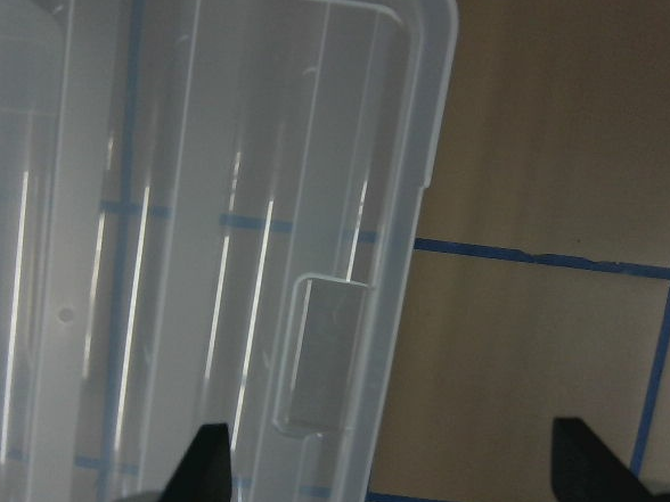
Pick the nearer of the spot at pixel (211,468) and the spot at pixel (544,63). spot at pixel (211,468)
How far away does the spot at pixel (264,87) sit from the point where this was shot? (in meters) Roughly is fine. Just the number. 0.43
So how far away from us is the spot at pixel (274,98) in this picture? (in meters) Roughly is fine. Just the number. 0.43
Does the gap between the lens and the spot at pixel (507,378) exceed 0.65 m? nope
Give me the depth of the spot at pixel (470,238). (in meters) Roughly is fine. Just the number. 0.44
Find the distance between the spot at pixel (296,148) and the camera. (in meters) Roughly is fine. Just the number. 0.44
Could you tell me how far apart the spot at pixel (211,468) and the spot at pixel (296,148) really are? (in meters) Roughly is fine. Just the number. 0.34
